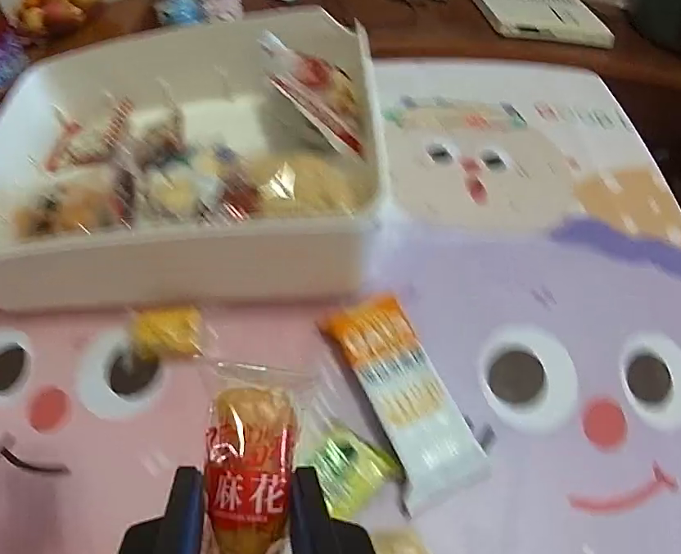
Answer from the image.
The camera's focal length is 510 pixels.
Q: Estimate the camera's range to the orange-and-white bar packet at pixel (407, 410). Measure in mm. Number only.
A: 263
Q: Figure out whether the red-and-orange snack packet at pixel (249, 468) or pixel (570, 97) is nearer the camera.
A: red-and-orange snack packet at pixel (249, 468)
Q: depth of the green packet at pixel (349, 468)
Measure in mm. Number only.
A: 248
Q: need distance the green packet at pixel (349, 468) to the red-and-orange snack packet at pixel (249, 468)
Measure in mm. Number only.
A: 157
Q: What is the depth value of the small yellow packet at pixel (169, 333)? Measure in mm. Number only.
A: 297
Q: For this image, determine the depth of pixel (457, 31). Measure in mm. Number only.
A: 1084
